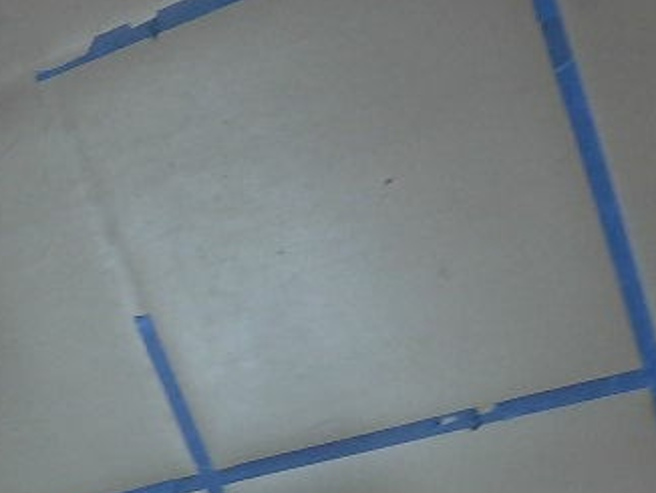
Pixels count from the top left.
Question: Judging from the image, how far is the spot at column 83, row 383 from the spot at column 582, row 331, in cm? Roughly is fine.
Answer: Roughly 27 centimeters.

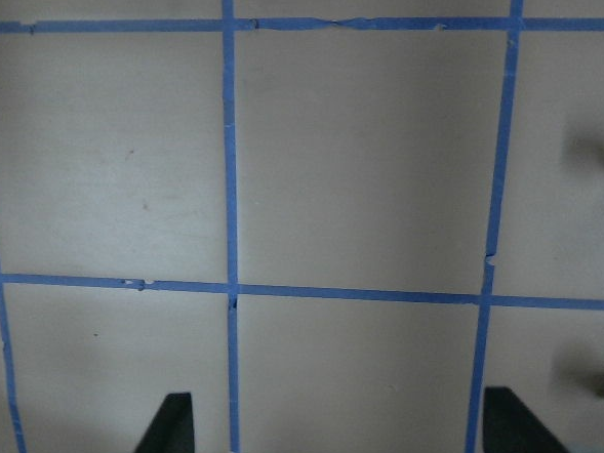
Question: Judging from the image, how far is the spot at column 238, row 263 from the spot at column 74, row 106, in cm? Roughly is fine.
Answer: Roughly 21 centimeters.

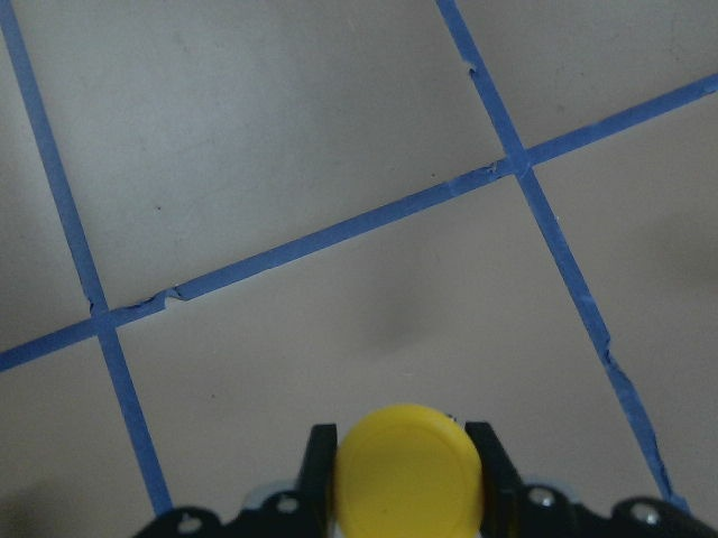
Question: Judging from the image, how far is the spot at column 34, row 175 from the spot at column 110, row 498, in cm? Roughly is fine.
Answer: Roughly 18 centimeters.

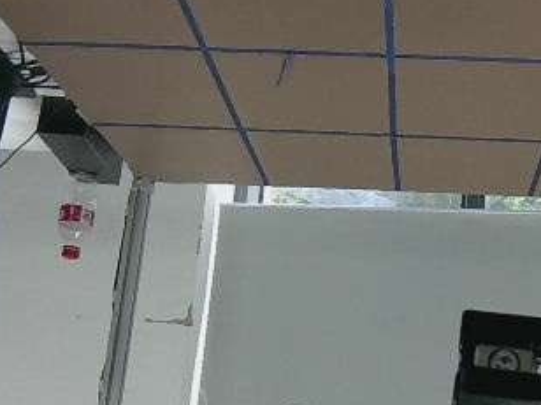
Question: Judging from the image, how far is the spot at column 506, row 221 from the spot at column 510, row 288, in cm? Roughly is fine.
Answer: Roughly 22 centimeters.

